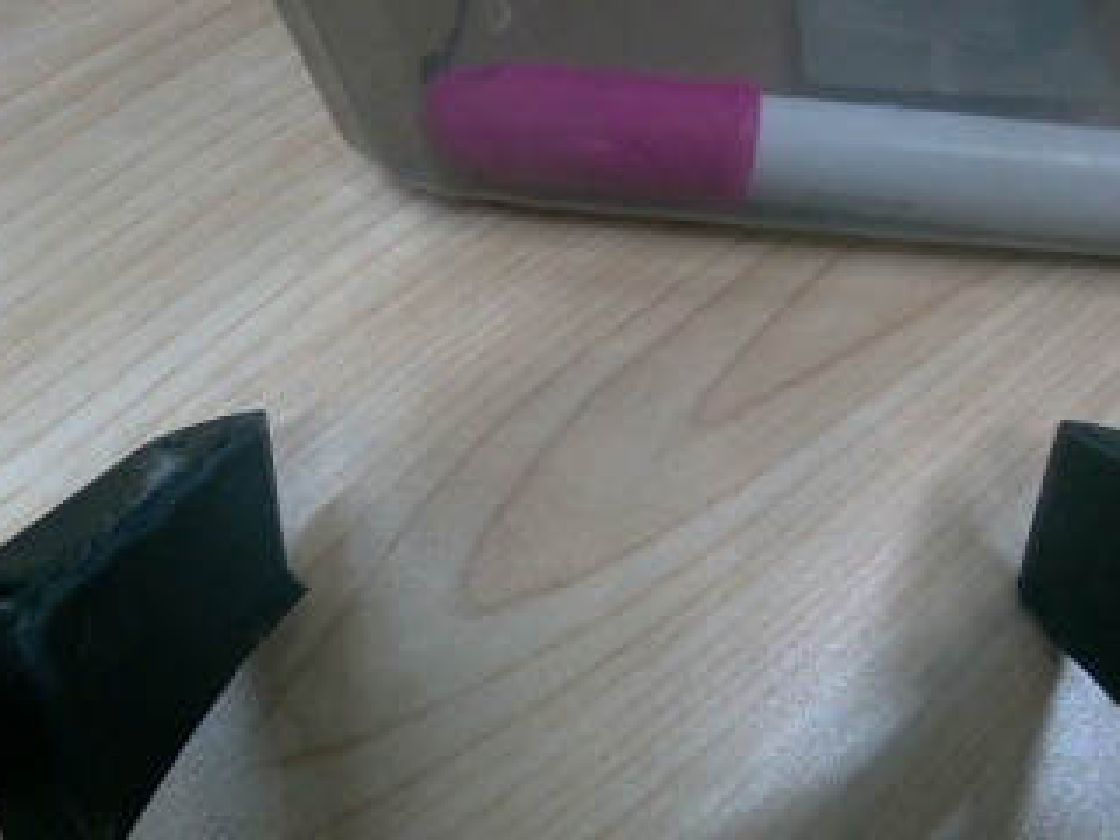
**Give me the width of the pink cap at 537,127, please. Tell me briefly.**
The pink cap at 537,127 is roughly 1.6 cm across.

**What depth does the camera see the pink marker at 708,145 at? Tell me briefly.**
The distance from the camera to the pink marker at 708,145 is 10.4 cm.

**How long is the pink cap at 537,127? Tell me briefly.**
Measured end to end, the pink cap at 537,127 is approximately 4.5 cm.

